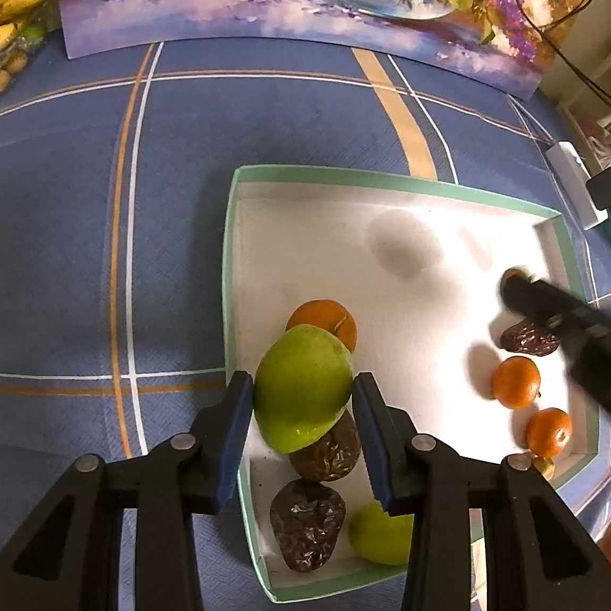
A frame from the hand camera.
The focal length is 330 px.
Operator: Let me know the depth of the green pear-shaped fruit at pixel (303, 376). Answer in a sentence.
Robot: Measured from the camera, the green pear-shaped fruit at pixel (303, 376) is 0.112 metres away.
Operator: The green pear-shaped fruit at pixel (303, 376) width? Answer in a sentence.
Robot: The true width of the green pear-shaped fruit at pixel (303, 376) is 0.036 metres.
Operator: distance camera the orange at pixel (327, 314)
Answer in a sentence.
Robot: The z-distance from the camera to the orange at pixel (327, 314) is 0.149 metres.
